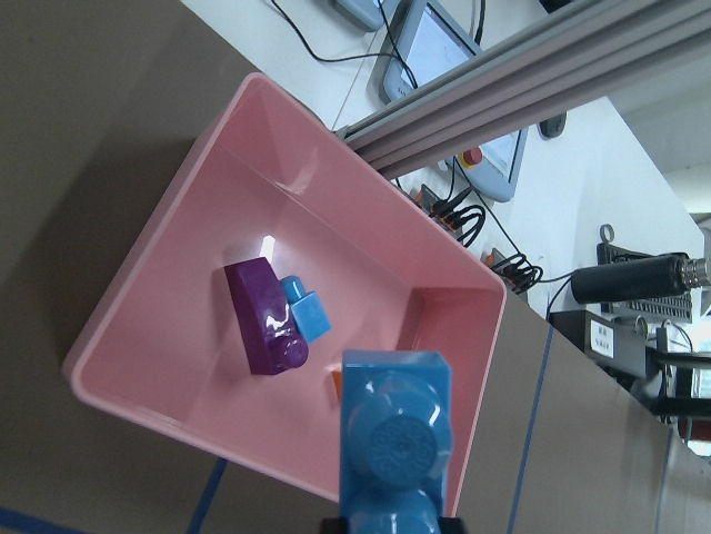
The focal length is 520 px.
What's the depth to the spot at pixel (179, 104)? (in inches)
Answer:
17.0in
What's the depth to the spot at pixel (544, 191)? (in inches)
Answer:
38.7in
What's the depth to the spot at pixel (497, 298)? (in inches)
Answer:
19.7in
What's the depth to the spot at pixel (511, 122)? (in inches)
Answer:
14.1in
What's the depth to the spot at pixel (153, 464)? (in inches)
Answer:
14.6in
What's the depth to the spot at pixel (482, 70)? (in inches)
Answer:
14.0in
